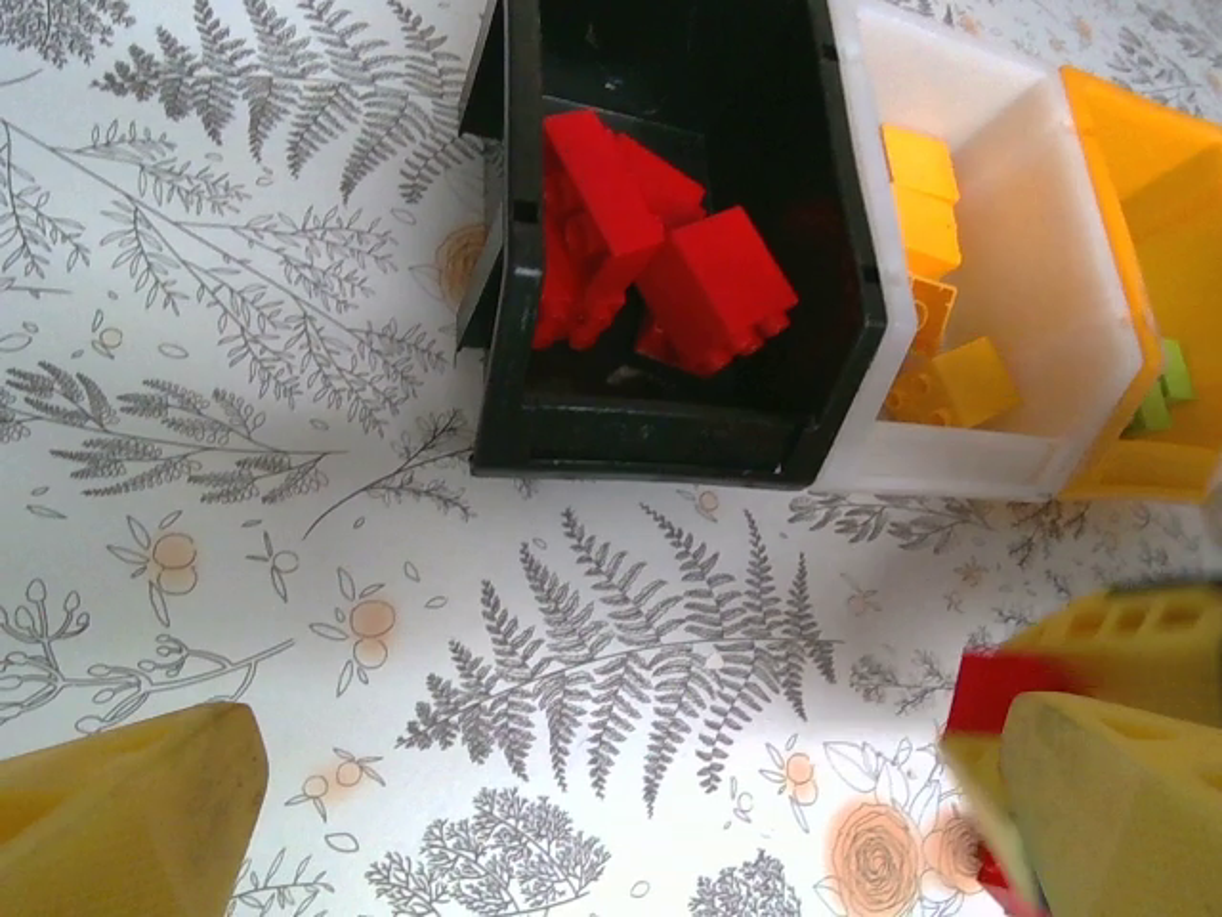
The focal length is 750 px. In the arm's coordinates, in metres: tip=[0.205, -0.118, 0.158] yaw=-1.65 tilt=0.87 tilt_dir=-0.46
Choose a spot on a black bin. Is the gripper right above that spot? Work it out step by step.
Black bin: pixel (650, 444)
Going straight down, the gripper lands at: (434, 730)
Gap right in the image ~ 0.055 m
Gap up in the image ~ 0.085 m
Image right, in the arm's axes = (cos(yaw), sin(yaw)) = (cos(-1.65), sin(-1.65)) = (-0.079, -0.997)
Image up, in the arm's axes = (-sin(yaw), cos(yaw)) = (0.997, -0.079)
Move = gap right * image right + gap up * image up = 0.055 * (-0.079, -0.997) + 0.085 * (0.997, -0.079) = (0.080, -0.062) m
New position = tip + move = (0.205, -0.118) + (0.080, -0.062) = (0.285, -0.180) m
Length of the move = sqrt(0.080**2 + (-0.062)**2) = 0.101 m
Lined up (within 0.02 m)? 0.101 >= 0.02, so no
